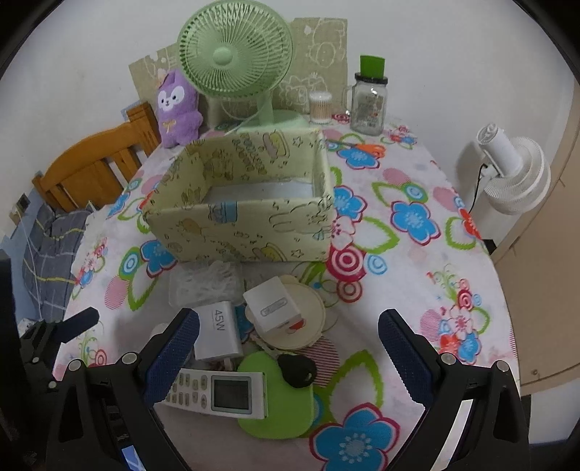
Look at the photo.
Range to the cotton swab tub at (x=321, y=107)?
44.5 centimeters

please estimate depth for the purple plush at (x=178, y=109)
42.0 centimeters

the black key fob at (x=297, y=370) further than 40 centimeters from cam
No

